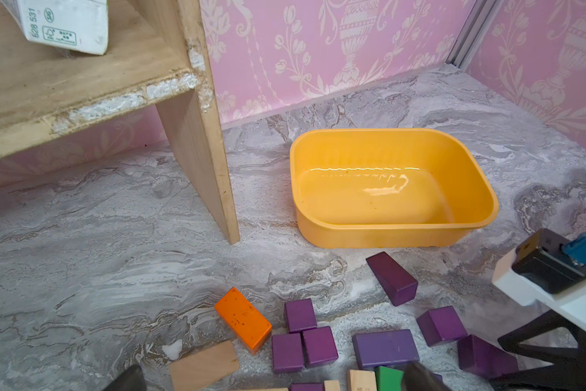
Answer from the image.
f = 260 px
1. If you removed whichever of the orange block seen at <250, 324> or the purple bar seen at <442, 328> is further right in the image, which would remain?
The orange block.
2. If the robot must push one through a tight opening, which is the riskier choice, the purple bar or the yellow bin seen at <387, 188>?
The yellow bin.
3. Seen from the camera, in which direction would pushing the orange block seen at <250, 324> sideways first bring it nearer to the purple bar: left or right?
Right.
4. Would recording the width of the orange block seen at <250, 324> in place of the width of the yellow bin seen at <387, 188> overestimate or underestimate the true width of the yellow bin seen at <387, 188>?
Underestimate.
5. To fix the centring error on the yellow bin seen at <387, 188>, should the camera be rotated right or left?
Right.
